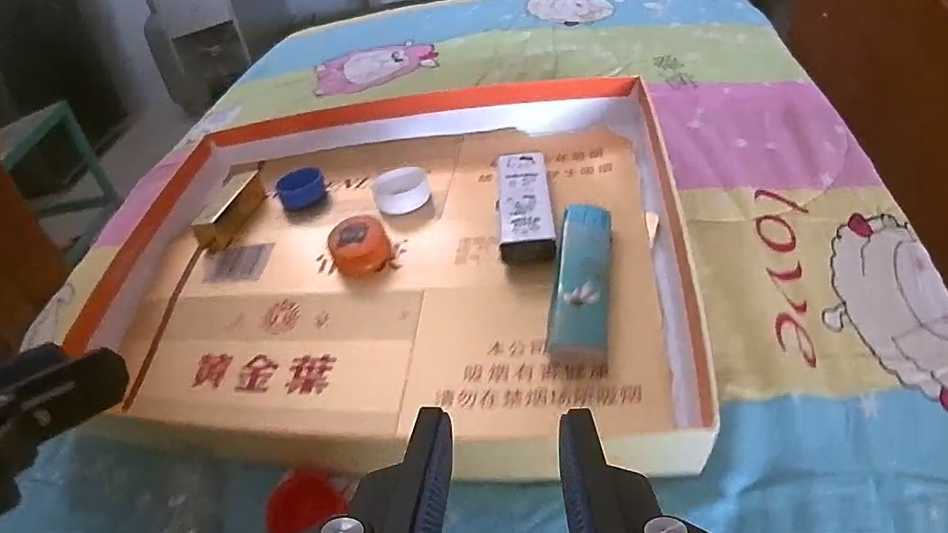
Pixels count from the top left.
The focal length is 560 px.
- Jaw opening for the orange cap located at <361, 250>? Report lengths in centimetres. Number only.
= 2.8
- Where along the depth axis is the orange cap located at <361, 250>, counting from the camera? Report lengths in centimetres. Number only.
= 25.5
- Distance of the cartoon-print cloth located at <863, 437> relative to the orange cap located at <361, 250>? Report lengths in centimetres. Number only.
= 22.9
